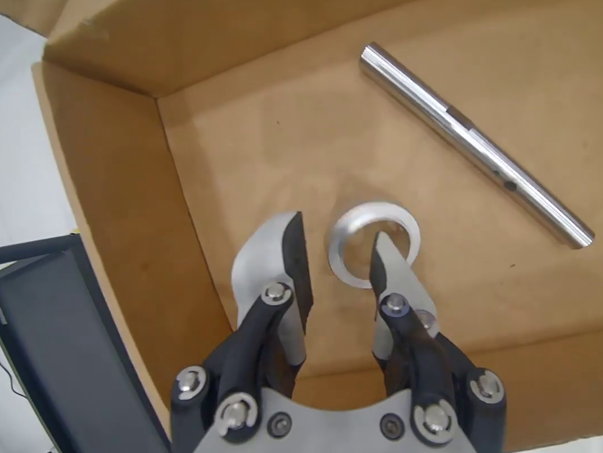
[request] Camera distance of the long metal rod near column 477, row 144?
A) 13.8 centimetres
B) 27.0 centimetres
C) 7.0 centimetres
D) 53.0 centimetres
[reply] A
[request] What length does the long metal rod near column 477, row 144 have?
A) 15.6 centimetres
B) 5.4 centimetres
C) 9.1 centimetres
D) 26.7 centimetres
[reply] A
